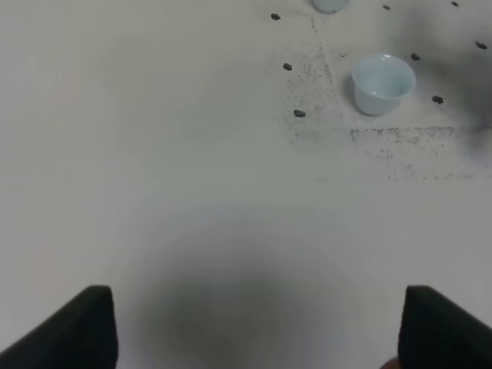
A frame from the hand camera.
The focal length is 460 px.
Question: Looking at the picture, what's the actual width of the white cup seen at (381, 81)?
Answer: Just about 5.7 centimeters.

